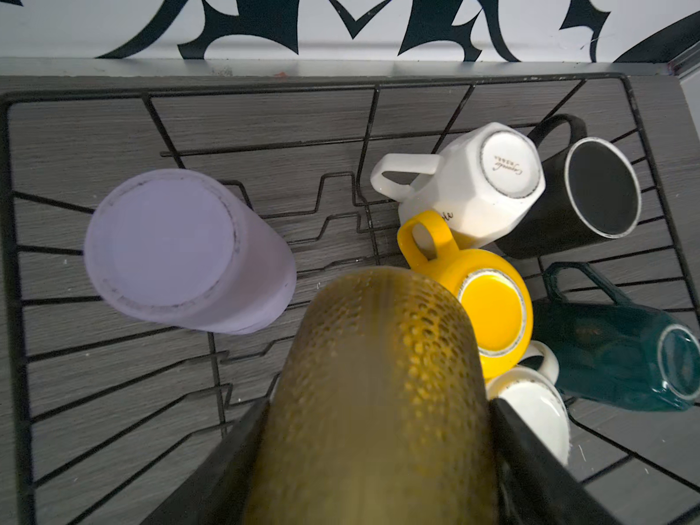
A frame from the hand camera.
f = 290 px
How far away from the viewer does point [155, 432] sit, in centimetres? Round it.
25
Compute the depth of point [267, 43] in camera coordinates. Answer in centimetres. Round it.
32
how far is it point [267, 43] to point [246, 456]
Answer in centimetres. Round it.
37
Between point [541, 29] and point [229, 108], which is further from where the shot was taken?
point [541, 29]
Is point [246, 456] less than 5.4 cm away from where the picture was taken?
no
How do point [312, 248] and point [495, 439] compare, which is closer to the camera?
point [495, 439]
dist point [155, 432] to point [229, 108], in centimetres? Round it.
28
